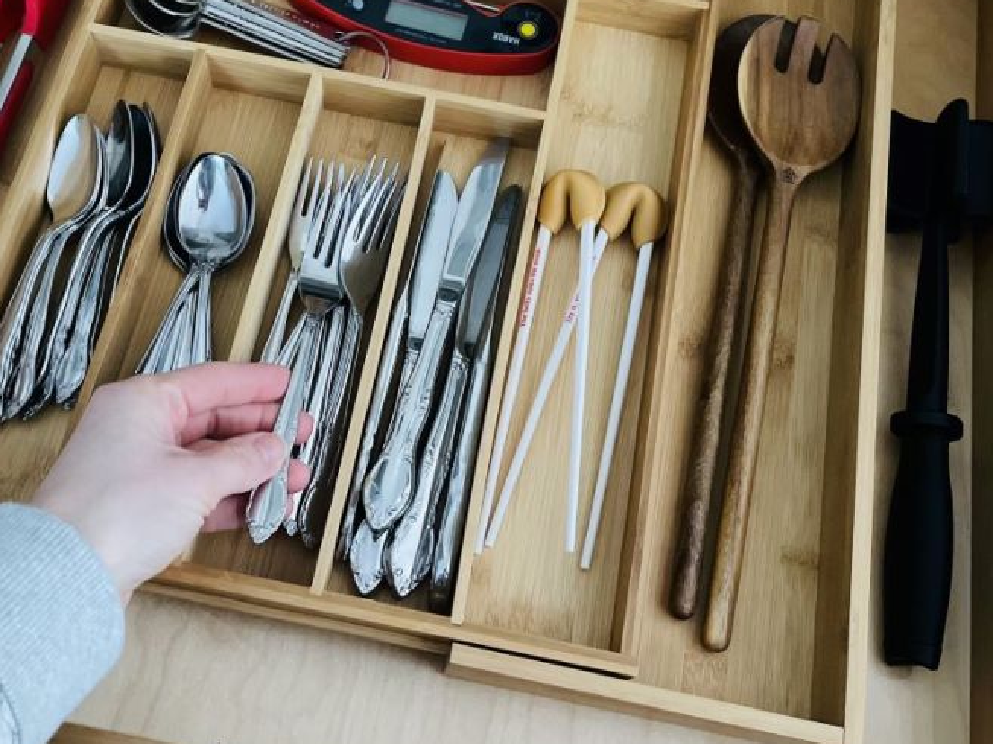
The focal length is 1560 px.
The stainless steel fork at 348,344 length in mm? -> 195
